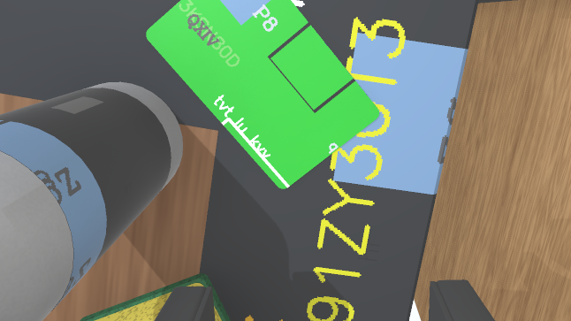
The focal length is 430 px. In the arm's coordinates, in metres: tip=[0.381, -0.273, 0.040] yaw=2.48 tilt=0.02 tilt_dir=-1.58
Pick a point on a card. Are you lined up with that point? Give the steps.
Card: at (262, 69)
Where the gripper would land: (321, 218)
Error right in the image ≈ -0.022 m
Error up in the image ≈ 0.065 m
Image right, in the arm's axes = (cos(yaw), sin(yaw)) = (cos(2.48), sin(2.48)) = (-0.789, 0.614)
Image up, in the arm's axes = (-sin(yaw), cos(yaw)) = (-0.614, -0.789)
Move = error right * image right + error up * image up = -0.022 * (-0.789, 0.614) + 0.065 * (-0.614, -0.789) = (-0.023, -0.065) m
Goal = tip + move = (0.381, -0.273) + (-0.023, -0.065) = (0.358, -0.338) m
Distance to move = sqrt((-0.023)^2 + (-0.065)^2) = 0.069 m
Lined up (within 0.02 m)? 0.069 >= 0.02, so no
